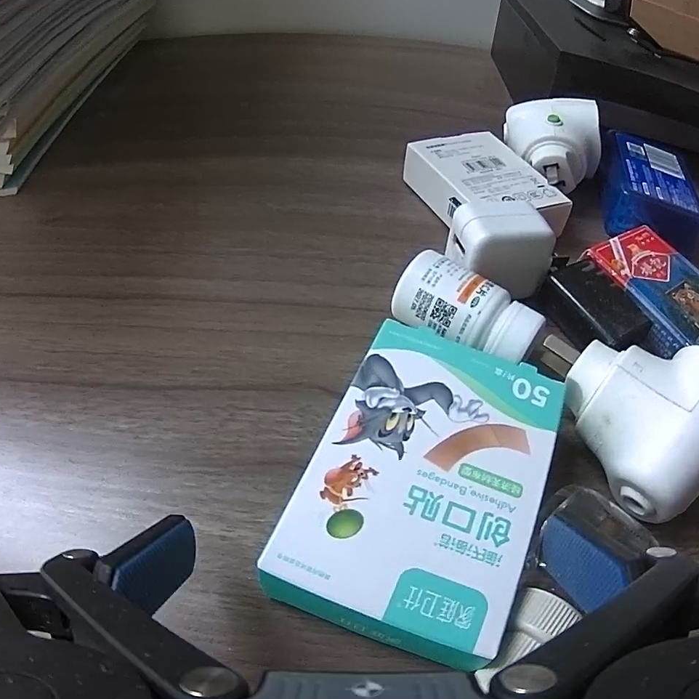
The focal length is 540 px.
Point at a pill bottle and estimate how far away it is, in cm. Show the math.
Position in the image: (439, 294)
Edge pixels: (401, 277), (533, 346)
Apparent size = sqrt((533 - 401)**2 + (346 - 277)**2) = 149 px
Real size ~ 5.8 cm
Depth = focal length * real size / apparent size = 540 * 5.8 / 149 = 21.0 cm
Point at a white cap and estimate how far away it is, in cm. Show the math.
Position in the image: (516, 328)
Edge pixels: (494, 322), (534, 344)
Apparent size = sqrt((534 - 494)**2 + (344 - 322)**2) = 46 px
Real size ~ 1.7 cm
Depth = focal length * real size / apparent size = 540 * 1.7 / 46 = 20.0 cm
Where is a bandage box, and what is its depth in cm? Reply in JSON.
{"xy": [403, 530], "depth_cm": 15.1}
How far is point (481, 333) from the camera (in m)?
0.203
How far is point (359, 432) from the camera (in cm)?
16.7
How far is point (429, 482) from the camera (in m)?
0.159
